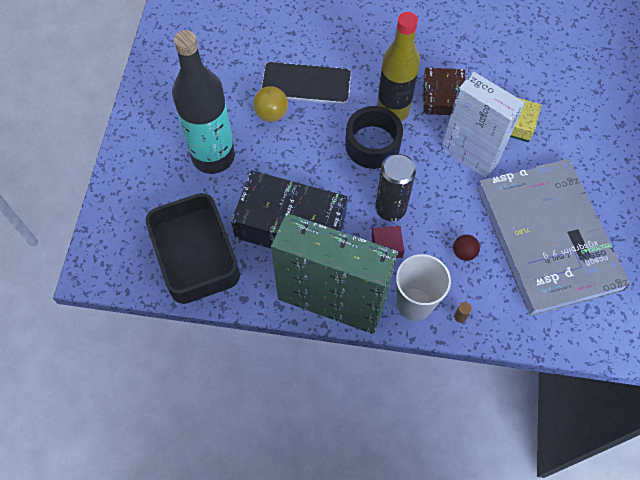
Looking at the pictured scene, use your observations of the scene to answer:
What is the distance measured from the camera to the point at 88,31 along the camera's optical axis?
2.585 m

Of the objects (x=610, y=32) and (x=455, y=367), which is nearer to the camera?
(x=610, y=32)

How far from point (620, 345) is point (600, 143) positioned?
36.6 cm

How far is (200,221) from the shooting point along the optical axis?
1.219 m

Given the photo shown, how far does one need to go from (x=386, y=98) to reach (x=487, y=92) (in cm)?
19.5

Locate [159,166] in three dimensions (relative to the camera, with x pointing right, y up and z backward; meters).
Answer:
(-0.276, 0.126, -1.266)

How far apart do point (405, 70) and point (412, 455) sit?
1.179m

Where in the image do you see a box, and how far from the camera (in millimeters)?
(441, 89), 1301 millimeters

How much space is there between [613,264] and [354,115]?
1.590ft

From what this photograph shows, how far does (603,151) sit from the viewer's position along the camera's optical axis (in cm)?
128.3

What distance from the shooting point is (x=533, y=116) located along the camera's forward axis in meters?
1.270

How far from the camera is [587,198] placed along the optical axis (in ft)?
3.981

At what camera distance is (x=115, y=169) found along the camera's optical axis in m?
1.263

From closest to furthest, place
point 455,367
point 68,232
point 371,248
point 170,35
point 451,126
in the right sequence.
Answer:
point 371,248 < point 451,126 < point 170,35 < point 455,367 < point 68,232

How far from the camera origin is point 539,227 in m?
1.191

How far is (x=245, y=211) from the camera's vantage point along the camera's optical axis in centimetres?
115.7

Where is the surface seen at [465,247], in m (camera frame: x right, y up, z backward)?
(0.229, -0.012, -1.160)

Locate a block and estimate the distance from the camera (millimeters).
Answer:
[389,238], 1179 millimeters

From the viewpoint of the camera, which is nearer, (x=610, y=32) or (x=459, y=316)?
(x=459, y=316)
